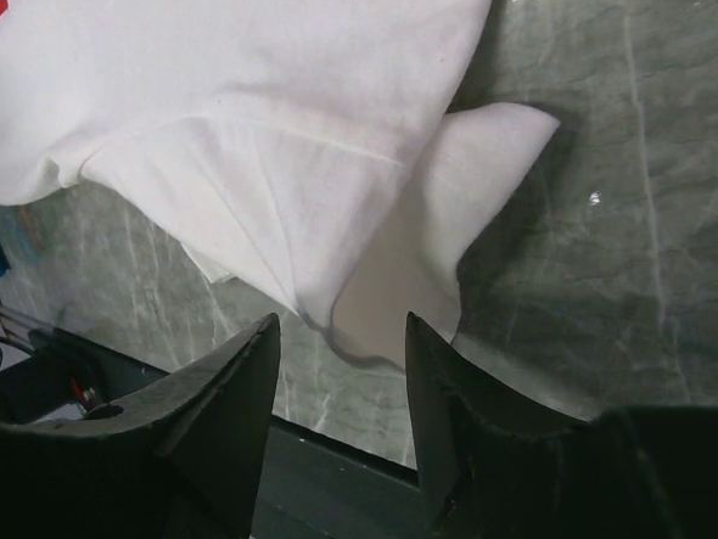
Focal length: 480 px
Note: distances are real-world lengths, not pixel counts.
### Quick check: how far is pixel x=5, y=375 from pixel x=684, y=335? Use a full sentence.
A straight line from pixel x=5, y=375 to pixel x=684, y=335 would be 56.2cm long.

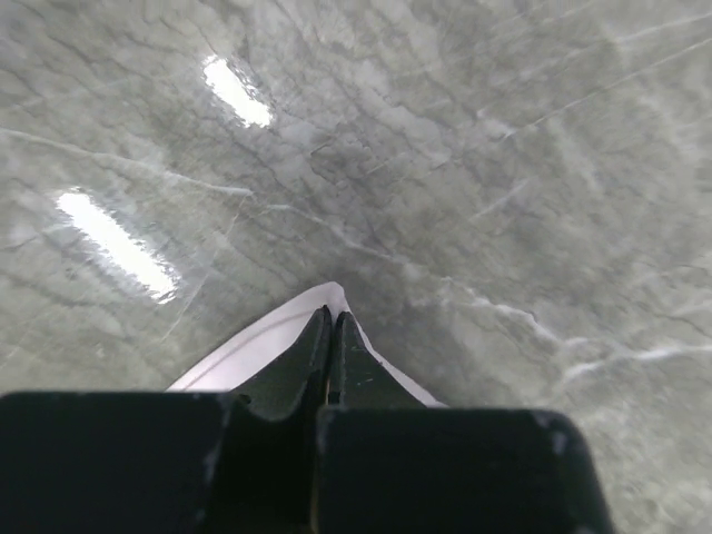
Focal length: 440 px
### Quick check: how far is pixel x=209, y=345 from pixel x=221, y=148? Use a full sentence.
A straight line from pixel x=209, y=345 to pixel x=221, y=148 would be 7.8cm long.

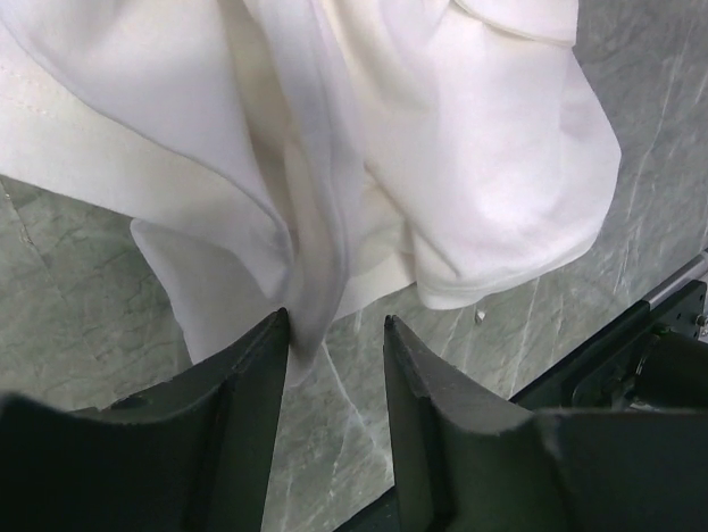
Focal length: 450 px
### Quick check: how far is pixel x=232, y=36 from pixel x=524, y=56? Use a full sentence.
A straight line from pixel x=232, y=36 to pixel x=524, y=56 would be 12.8cm long.

